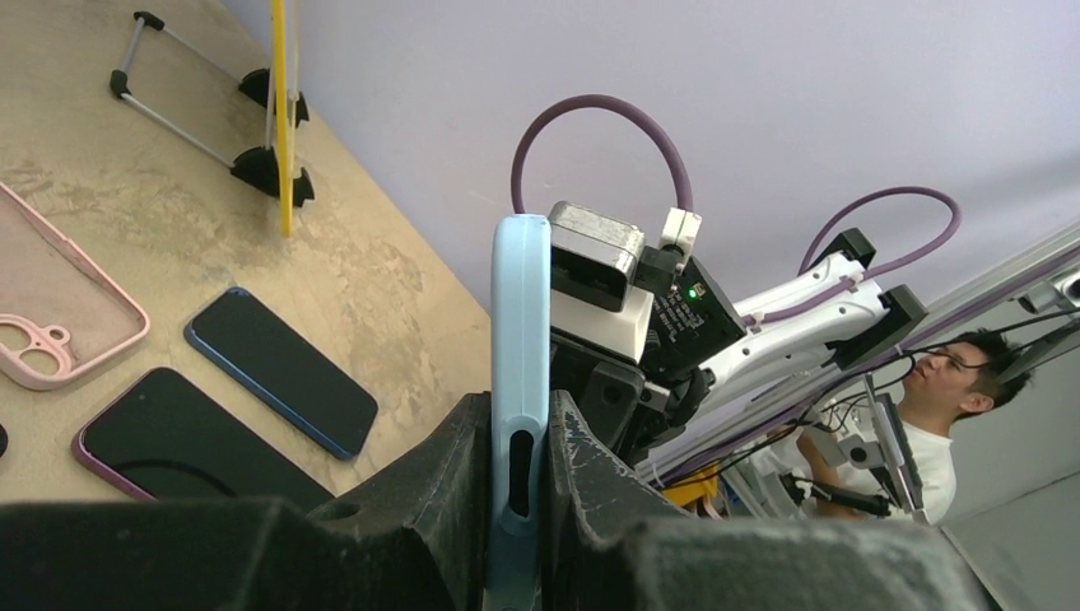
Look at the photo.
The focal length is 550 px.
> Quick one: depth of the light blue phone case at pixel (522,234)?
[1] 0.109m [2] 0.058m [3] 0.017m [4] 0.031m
[1]
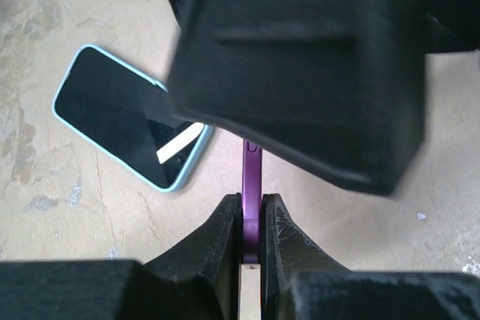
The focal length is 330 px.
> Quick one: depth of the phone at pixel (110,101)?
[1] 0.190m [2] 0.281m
[2]
